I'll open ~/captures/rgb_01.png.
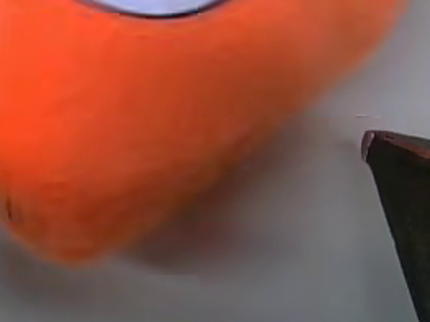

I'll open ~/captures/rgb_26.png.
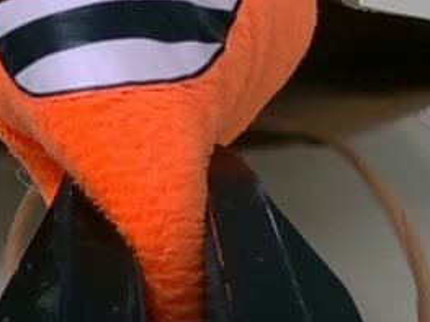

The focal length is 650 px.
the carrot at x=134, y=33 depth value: 0.081m
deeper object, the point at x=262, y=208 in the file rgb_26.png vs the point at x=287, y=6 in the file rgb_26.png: The point at x=287, y=6 in the file rgb_26.png
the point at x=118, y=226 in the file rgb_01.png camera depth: 0.093m
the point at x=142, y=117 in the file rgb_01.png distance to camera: 0.090m
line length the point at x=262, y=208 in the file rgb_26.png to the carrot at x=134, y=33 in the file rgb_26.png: 0.027m
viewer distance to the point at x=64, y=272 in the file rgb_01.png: 0.094m
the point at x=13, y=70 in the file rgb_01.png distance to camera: 0.091m
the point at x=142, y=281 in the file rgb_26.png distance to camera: 0.067m
